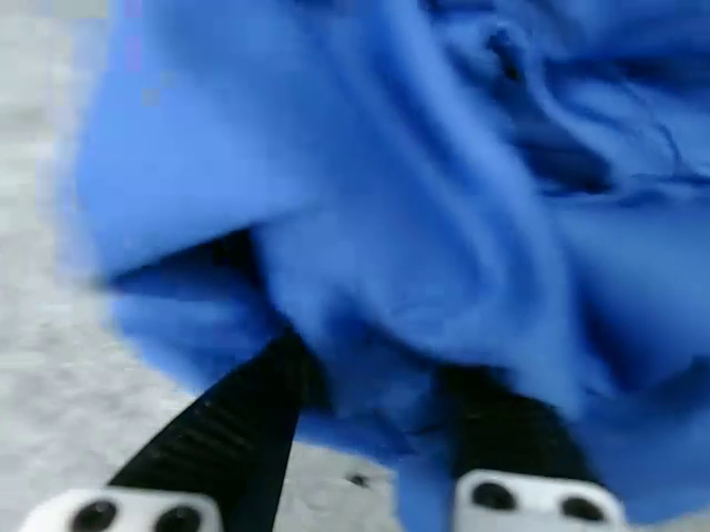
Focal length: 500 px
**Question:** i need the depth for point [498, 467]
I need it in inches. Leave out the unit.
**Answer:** 3.3

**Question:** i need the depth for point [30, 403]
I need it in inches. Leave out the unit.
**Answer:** 5.3

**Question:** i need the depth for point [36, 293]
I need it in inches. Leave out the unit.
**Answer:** 4.8

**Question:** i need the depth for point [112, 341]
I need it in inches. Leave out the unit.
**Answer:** 5.0

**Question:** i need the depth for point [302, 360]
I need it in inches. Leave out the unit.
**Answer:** 4.6

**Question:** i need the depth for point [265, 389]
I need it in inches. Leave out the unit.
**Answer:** 4.1

